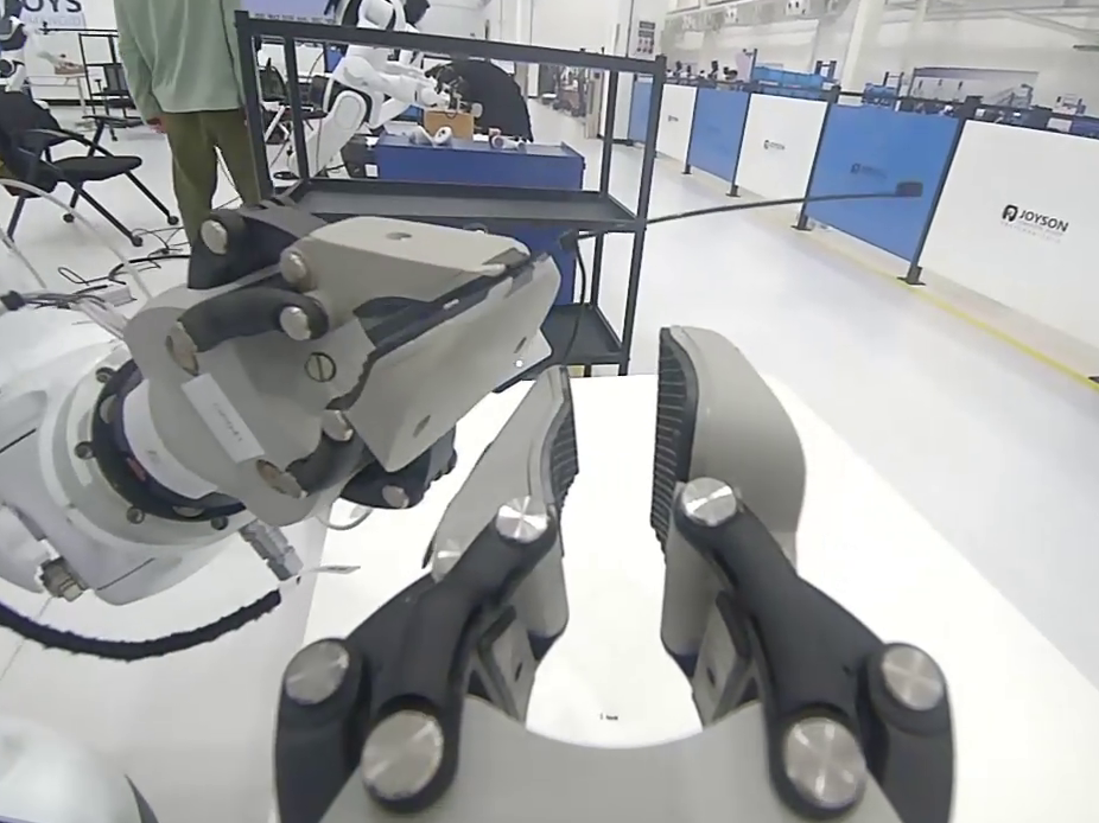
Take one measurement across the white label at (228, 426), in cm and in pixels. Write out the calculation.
Actual size ≈ 2.7 cm
Endpoints: (192, 378), (252, 459)
Apparent size = √((252 - 192)² + (459 - 378)²) = 101 px
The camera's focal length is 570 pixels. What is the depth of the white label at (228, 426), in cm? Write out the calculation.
Distance = focal length · actual size / apparent size = 570 · 2.7 / 101 = 15.2 cm
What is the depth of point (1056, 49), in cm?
469.5
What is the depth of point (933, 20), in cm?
548.1
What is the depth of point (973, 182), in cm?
336.2
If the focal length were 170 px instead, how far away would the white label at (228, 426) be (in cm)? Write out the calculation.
Distance = focal length · actual size / apparent size = 170 · 2.7 / 101 = 4.5 cm
